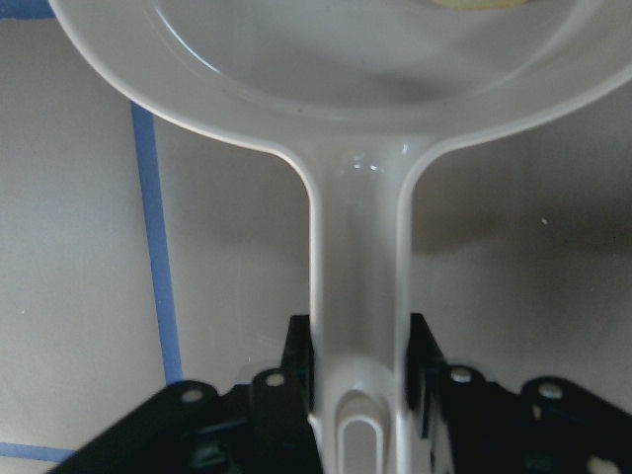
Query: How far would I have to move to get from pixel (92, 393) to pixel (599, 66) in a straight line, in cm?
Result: 27.5
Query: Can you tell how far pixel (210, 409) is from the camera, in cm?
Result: 10.0
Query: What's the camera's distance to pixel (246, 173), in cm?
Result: 20.8
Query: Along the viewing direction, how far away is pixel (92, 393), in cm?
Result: 24.8
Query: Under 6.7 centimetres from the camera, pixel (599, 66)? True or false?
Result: false
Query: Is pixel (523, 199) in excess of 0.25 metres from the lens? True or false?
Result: false
